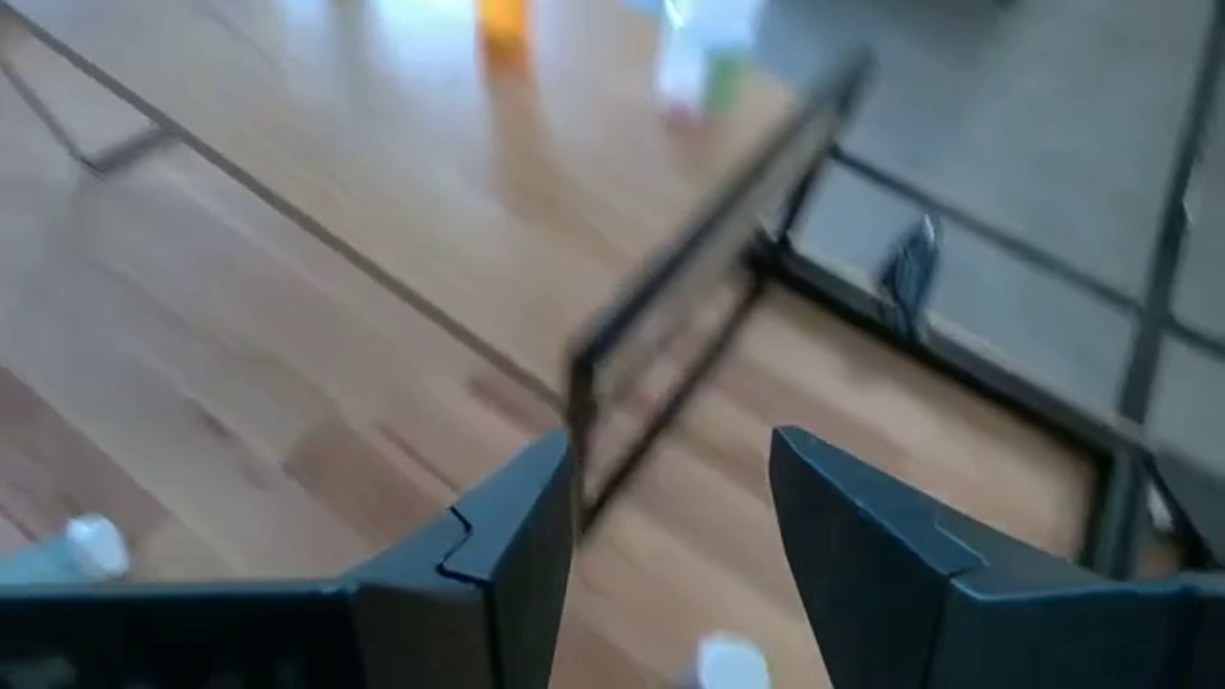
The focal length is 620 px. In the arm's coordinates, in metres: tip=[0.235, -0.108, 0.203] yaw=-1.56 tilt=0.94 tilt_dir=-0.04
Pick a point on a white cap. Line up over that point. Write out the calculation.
White cap: at (96, 538)
Where the gripper would land: (613, 638)
Gap right in the picture ≈ -0.230 m
Gap up in the picture ≈ 0.032 m
Picture right, in the arm's axes = (cos(yaw), sin(yaw)) = (cos(-1.56), sin(-1.56)) = (0.011, -1.000)
Picture up, in the arm's axes = (-sin(yaw), cos(yaw)) = (1.000, 0.011)
Move = gap right · picture right + gap up · picture up = -0.230 · (0.011, -1.000) + 0.032 · (1.000, 0.011) = (0.029, 0.230) m
New position = tip + move = (0.235, -0.108) + (0.029, 0.230) = (0.264, 0.122) m
Length of the move = √(0.029² + 0.230²) = 0.232 m
Lined up already (within 0.02 m)? 0.232 ≥ 0.02, so no
